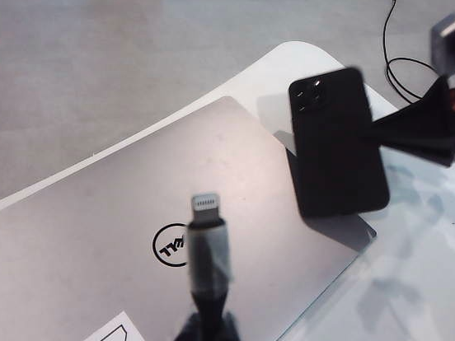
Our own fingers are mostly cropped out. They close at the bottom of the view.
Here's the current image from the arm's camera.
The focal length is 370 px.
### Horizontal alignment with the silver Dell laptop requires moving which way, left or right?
left

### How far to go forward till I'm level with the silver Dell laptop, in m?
0.175

